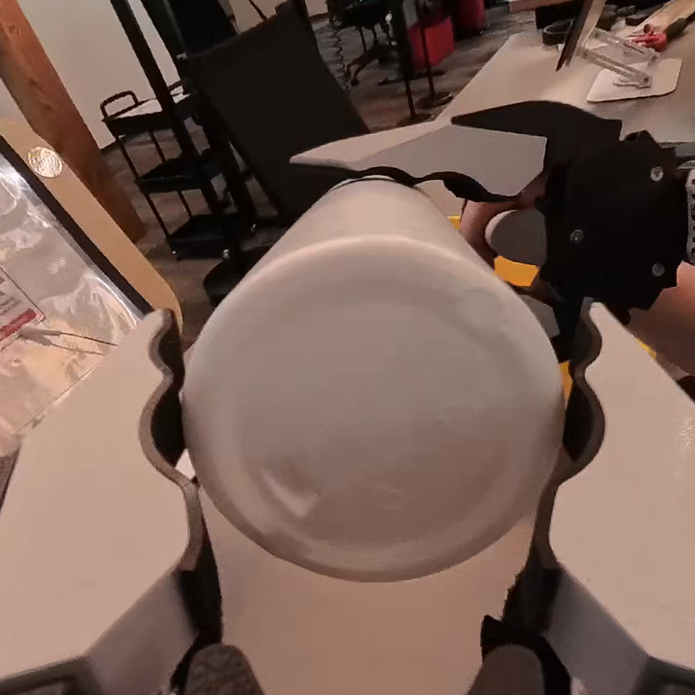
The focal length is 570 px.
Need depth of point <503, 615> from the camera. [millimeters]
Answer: 376 mm
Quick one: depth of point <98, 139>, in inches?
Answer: 198 in
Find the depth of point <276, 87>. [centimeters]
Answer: 117 cm
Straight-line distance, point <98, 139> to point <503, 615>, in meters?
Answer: 5.52 m
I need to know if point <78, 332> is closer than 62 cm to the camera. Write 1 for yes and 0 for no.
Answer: 1
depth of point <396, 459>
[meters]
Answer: 0.11 m
